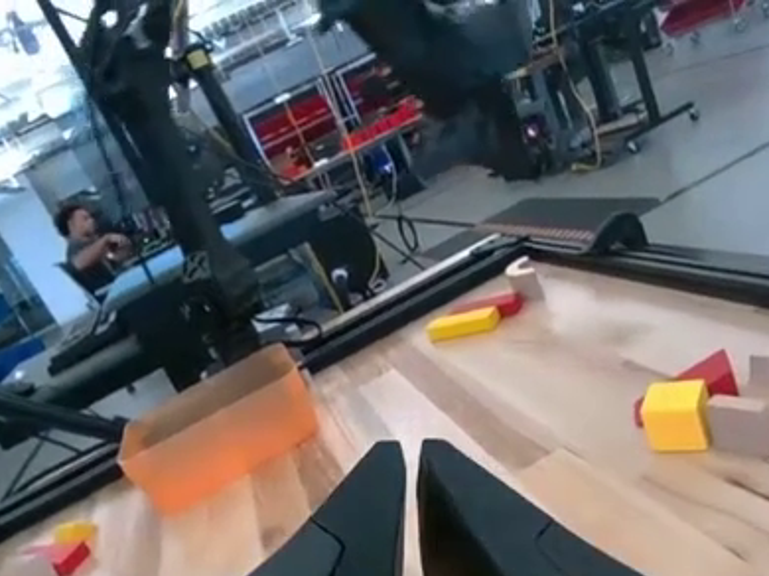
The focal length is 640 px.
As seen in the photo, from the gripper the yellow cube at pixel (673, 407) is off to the right.
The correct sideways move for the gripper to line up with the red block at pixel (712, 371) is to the right.
